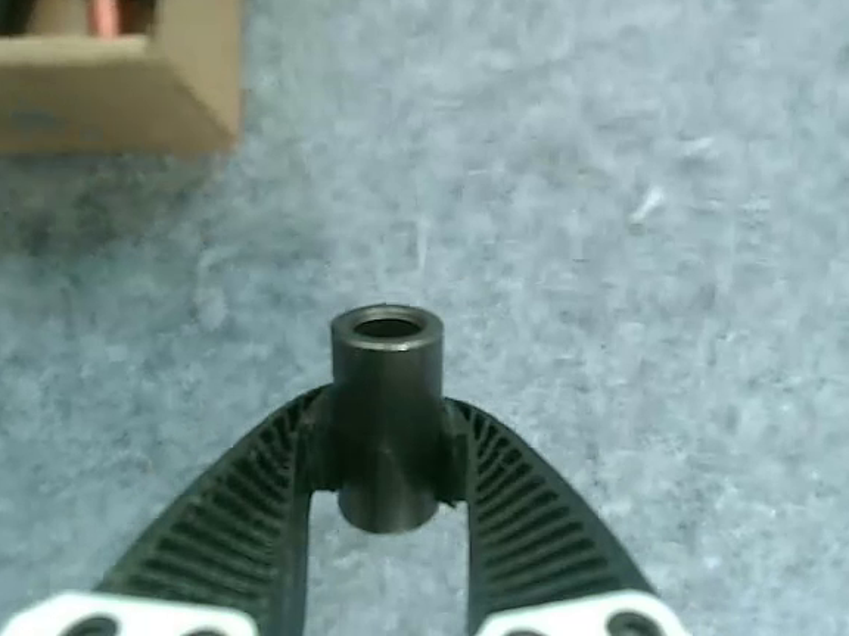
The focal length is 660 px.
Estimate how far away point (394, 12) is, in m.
0.175
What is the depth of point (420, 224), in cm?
16.8
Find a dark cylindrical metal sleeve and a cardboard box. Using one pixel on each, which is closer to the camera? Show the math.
Dark cylindrical metal sleeve: pixel (388, 407), depth ~ 10.6 cm
Cardboard box: pixel (50, 90), depth ~ 13.3 cm
Depths: 10.6 < 13.3
Answer: dark cylindrical metal sleeve
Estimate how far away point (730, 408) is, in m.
0.161
